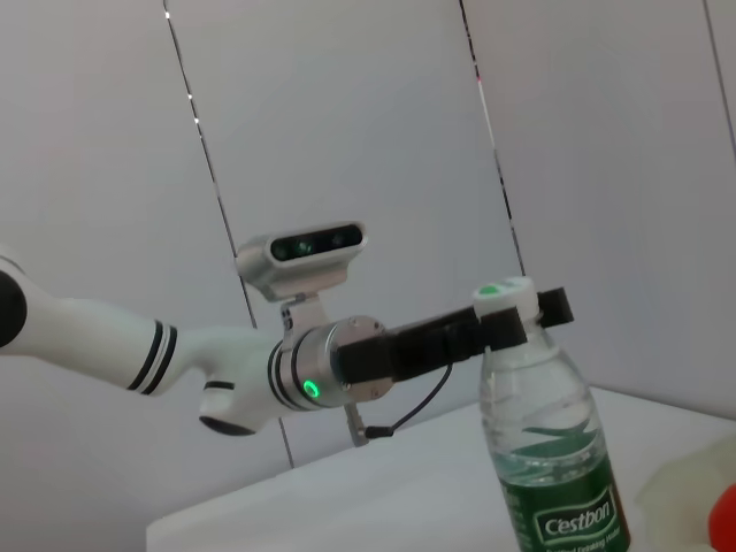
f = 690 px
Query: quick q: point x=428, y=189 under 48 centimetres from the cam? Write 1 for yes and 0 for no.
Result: 0
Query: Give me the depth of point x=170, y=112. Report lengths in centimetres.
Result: 88.6 centimetres or so.
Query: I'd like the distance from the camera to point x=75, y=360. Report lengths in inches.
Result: Its depth is about 20.4 inches.
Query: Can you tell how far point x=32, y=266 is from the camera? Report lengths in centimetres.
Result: About 84.3 centimetres from the camera.
